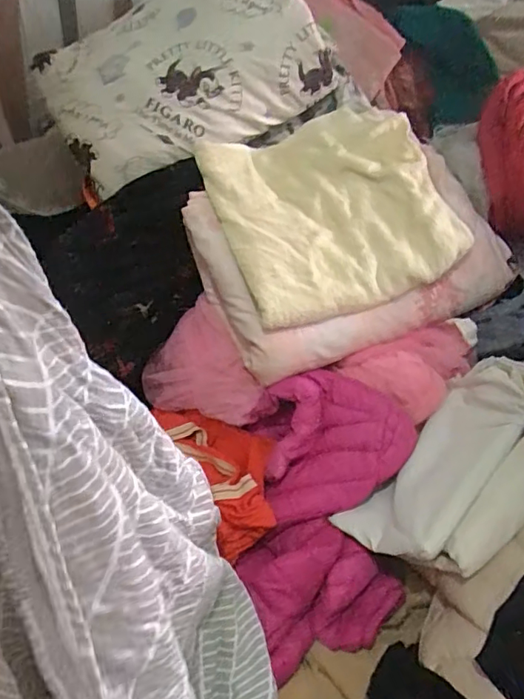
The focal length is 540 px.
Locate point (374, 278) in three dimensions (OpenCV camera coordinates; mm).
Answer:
(159, -101, 773)

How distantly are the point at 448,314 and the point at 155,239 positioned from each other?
47.1 centimetres

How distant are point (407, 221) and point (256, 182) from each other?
23.1cm

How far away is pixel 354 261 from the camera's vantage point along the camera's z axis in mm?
779

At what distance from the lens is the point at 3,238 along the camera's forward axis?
25.5cm

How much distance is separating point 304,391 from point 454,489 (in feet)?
0.758

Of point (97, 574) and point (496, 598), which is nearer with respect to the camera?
point (97, 574)

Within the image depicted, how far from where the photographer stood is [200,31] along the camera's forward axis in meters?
0.860

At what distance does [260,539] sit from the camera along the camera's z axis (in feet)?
2.428

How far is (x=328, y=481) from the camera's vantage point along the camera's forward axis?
2.392ft

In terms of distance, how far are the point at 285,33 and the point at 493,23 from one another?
59.9cm

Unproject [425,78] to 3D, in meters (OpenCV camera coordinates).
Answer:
(0.289, -0.481, 0.963)

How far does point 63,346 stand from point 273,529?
1.645ft

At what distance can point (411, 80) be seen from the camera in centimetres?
96.2

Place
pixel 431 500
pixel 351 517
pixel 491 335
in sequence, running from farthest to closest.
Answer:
pixel 491 335, pixel 351 517, pixel 431 500

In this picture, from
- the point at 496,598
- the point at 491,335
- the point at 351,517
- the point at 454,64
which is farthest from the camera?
the point at 454,64

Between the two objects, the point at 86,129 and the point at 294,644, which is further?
the point at 86,129

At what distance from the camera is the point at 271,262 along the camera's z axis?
0.751 m

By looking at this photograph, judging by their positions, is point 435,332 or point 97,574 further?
point 435,332

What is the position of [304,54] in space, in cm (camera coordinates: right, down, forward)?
(6.7, -46.6, 85.8)

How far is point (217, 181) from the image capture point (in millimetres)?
805

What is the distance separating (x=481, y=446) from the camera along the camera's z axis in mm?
668

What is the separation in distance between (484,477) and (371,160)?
0.486m
